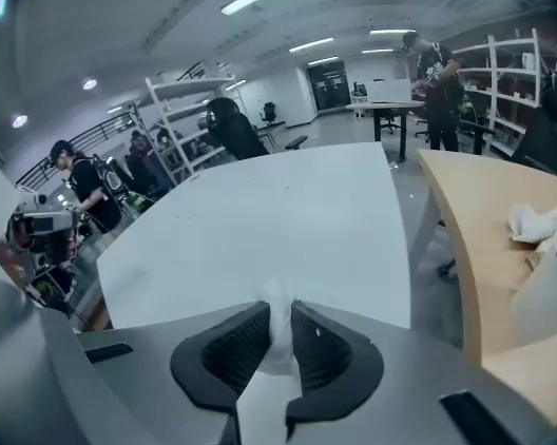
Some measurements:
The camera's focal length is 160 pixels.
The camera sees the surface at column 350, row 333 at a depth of 62 mm.
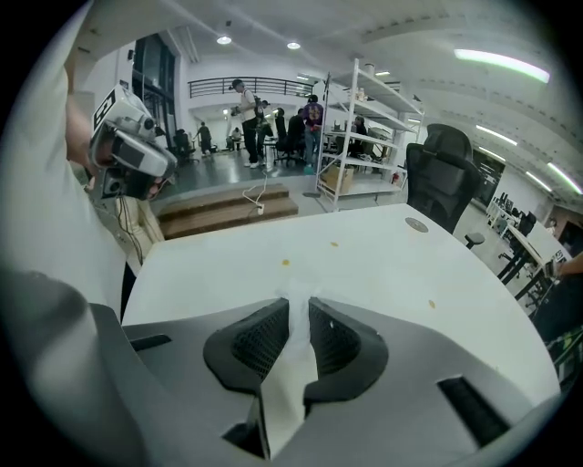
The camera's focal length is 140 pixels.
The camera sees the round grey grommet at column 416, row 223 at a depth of 253 mm.
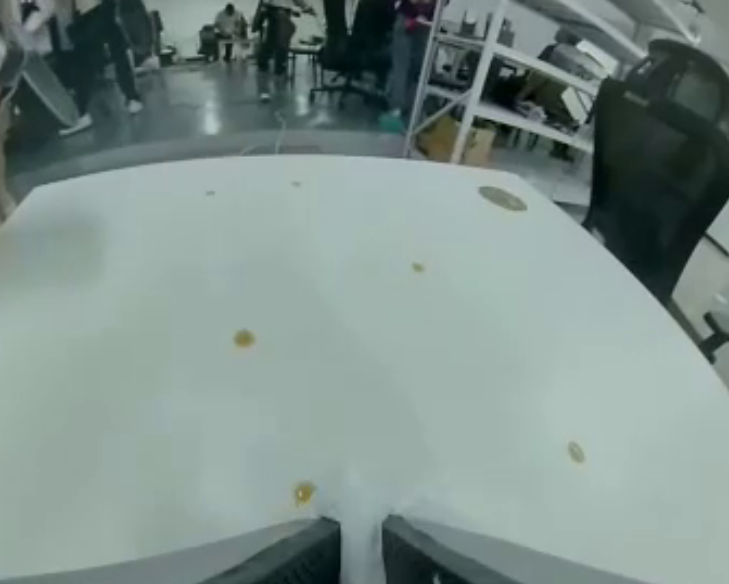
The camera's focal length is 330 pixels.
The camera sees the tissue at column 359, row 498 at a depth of 114 mm.
